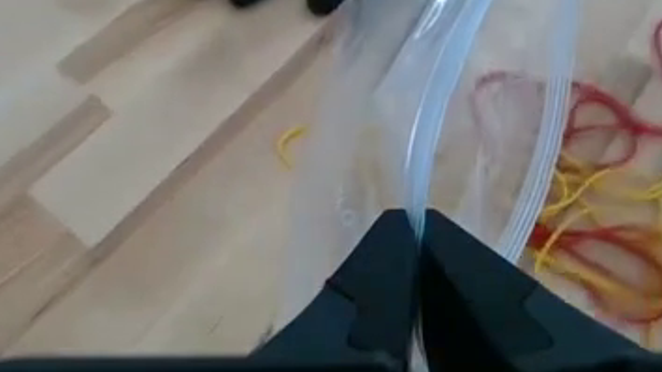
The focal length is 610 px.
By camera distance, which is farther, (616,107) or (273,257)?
(616,107)

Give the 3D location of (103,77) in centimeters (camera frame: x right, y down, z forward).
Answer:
(-11.1, -5.3, 29.8)

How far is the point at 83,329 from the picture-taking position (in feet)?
0.808

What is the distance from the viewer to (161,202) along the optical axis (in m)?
0.269

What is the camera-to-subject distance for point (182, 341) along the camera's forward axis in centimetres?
24.4

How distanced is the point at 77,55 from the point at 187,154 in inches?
3.30

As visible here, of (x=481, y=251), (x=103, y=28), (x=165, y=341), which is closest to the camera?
(x=481, y=251)

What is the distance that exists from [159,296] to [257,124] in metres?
0.088

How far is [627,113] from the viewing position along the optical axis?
0.287 m

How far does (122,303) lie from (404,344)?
0.211 metres

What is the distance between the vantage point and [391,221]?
97 mm

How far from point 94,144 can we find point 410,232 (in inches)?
8.88

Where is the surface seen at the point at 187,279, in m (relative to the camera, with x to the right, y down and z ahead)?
(-0.058, 0.038, 0.254)

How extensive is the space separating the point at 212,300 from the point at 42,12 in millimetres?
184

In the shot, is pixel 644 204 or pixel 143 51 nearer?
pixel 644 204

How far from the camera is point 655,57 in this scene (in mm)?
302

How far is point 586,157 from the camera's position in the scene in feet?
0.908

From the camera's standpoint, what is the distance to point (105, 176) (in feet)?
0.903

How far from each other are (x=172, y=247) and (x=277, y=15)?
133 millimetres

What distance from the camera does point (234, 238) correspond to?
26.2 cm

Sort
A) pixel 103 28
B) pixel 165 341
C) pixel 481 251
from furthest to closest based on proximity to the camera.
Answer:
pixel 103 28 > pixel 165 341 > pixel 481 251

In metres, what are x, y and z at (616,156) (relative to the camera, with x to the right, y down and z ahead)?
(0.134, -0.014, 0.277)

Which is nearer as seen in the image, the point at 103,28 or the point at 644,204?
the point at 644,204
